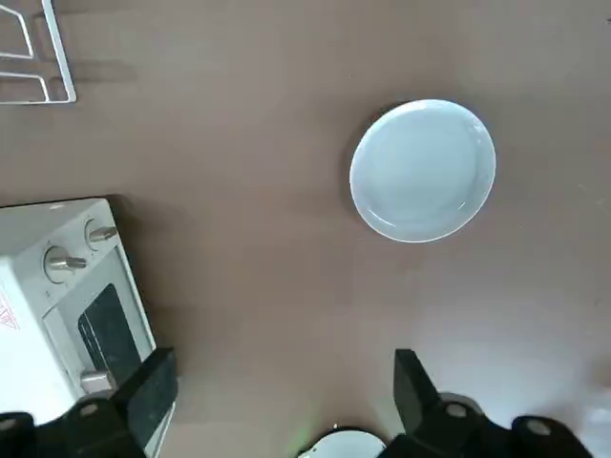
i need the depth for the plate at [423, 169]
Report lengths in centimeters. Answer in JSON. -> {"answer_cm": 48.2}
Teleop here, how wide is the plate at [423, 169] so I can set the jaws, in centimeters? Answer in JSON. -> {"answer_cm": 18.4}
